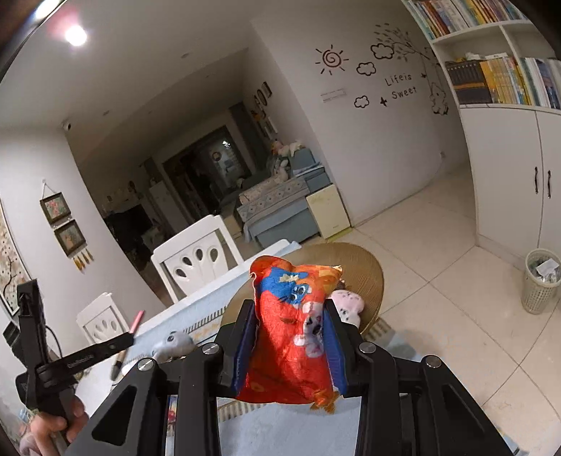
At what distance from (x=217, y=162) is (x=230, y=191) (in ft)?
2.683

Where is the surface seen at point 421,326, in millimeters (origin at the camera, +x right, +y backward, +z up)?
(726, -892, -491)

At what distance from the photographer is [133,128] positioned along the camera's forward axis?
9.006 ft

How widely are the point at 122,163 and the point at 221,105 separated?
2.478 meters

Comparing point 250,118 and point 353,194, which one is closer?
point 353,194

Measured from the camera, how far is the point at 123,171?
390.9 cm

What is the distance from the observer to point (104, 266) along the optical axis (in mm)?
1235

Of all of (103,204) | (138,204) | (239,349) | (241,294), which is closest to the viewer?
(239,349)

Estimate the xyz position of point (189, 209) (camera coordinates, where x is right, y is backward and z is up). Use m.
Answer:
(-2.286, -5.286, 0.503)

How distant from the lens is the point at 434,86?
5.971 feet

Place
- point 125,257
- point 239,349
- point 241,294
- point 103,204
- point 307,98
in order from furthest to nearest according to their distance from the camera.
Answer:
1. point 103,204
2. point 307,98
3. point 125,257
4. point 241,294
5. point 239,349

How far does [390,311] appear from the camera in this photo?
109.5 cm

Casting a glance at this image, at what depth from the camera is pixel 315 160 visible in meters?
2.229

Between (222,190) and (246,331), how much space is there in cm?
558.9

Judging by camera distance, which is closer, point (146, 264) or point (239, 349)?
point (239, 349)

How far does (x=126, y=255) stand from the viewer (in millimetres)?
2737

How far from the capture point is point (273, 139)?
3.789 metres

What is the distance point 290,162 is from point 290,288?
8.696ft

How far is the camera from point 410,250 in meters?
1.447

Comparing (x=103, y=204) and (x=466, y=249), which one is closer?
(x=466, y=249)

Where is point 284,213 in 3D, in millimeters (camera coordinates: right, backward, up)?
(40, -2090, 135)

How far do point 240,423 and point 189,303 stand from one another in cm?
46.7

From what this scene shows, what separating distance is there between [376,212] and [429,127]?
128.4 centimetres
